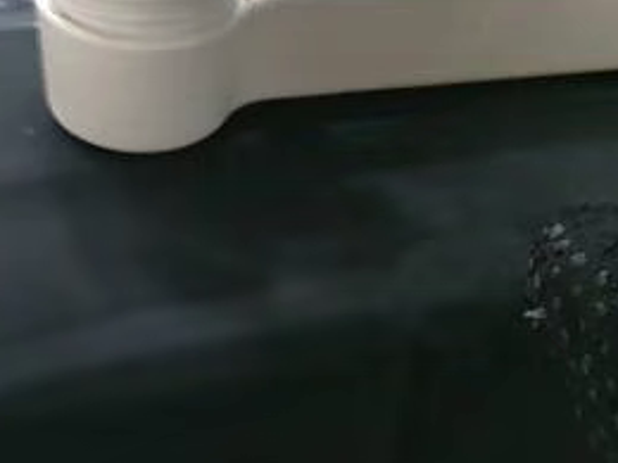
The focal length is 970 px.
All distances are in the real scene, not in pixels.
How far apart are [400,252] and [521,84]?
103 millimetres

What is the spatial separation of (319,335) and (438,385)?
43mm

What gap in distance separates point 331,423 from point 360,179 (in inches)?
3.04

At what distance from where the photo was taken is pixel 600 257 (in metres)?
0.093

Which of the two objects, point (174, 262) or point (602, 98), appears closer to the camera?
point (174, 262)

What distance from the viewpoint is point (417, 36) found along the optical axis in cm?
31.0

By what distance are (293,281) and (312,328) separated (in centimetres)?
1.5

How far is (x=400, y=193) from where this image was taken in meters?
0.312

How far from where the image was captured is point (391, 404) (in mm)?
294

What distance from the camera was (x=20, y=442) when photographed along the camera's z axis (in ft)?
0.828

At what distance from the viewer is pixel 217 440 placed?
0.914 feet

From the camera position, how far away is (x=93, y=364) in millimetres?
255

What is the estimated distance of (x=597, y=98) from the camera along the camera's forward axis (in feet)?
1.202

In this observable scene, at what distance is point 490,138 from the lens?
1.110 feet

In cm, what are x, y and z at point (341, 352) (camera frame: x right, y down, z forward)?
(0.9, 3.5, 28.0)

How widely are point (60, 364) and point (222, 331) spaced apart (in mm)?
46

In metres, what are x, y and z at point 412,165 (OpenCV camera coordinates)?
(0.033, -0.022, 0.321)

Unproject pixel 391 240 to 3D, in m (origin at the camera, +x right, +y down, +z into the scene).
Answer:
(0.024, 0.003, 0.299)

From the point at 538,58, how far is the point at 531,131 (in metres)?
0.025
